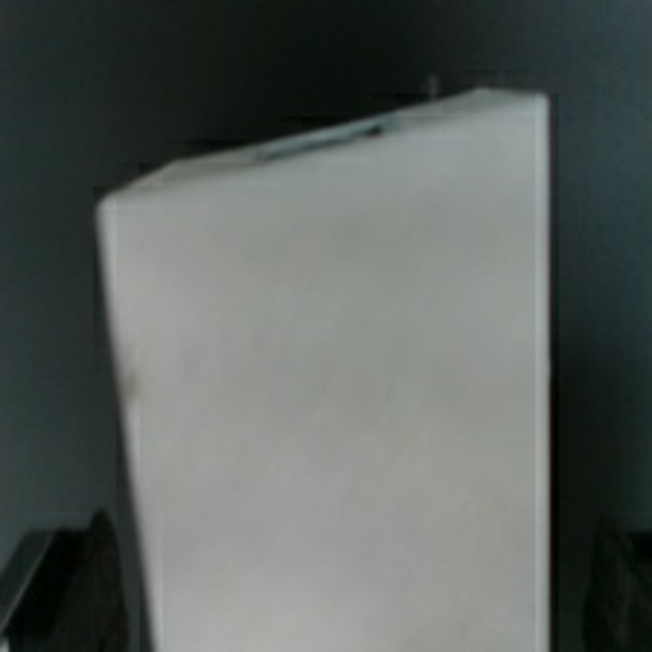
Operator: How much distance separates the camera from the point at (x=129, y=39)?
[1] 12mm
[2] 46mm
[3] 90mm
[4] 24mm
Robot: 3
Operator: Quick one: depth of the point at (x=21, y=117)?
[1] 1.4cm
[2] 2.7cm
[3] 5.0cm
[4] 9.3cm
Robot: 4
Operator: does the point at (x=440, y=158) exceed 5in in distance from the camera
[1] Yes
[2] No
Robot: 2
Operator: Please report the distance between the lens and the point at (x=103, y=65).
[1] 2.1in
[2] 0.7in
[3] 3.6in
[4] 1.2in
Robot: 3
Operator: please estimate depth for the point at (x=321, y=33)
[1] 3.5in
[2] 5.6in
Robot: 1
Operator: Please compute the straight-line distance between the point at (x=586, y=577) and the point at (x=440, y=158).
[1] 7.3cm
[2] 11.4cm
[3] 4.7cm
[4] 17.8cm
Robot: 1
